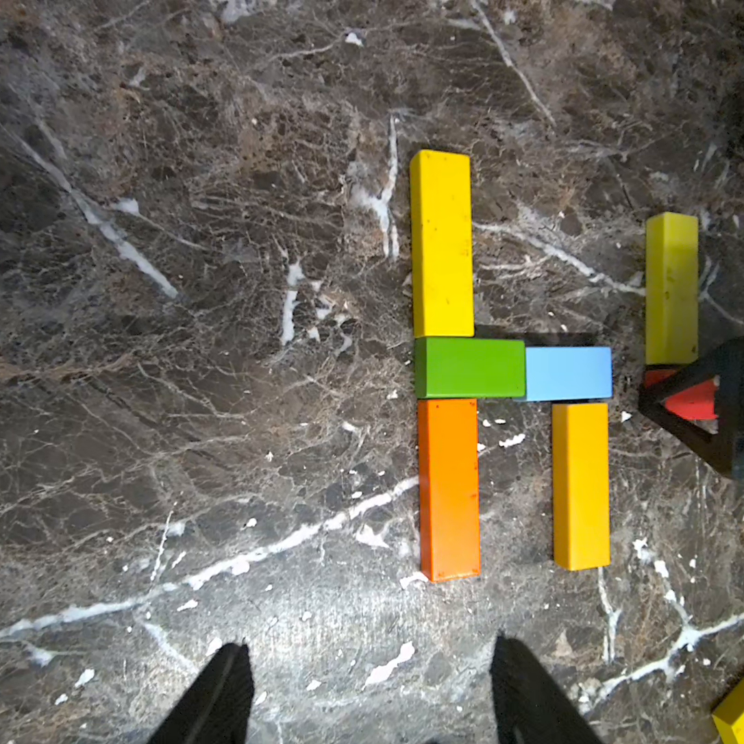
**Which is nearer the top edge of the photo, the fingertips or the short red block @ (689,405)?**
the short red block @ (689,405)

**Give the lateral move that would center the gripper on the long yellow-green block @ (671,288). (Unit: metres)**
0.193 metres to the right

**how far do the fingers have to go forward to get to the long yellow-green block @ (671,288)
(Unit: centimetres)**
around 22.6 centimetres

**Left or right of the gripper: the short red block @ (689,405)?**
right

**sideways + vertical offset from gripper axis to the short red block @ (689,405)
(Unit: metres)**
0.191 metres to the right / 0.038 metres down

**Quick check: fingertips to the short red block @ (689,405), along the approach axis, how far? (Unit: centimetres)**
around 17.9 centimetres

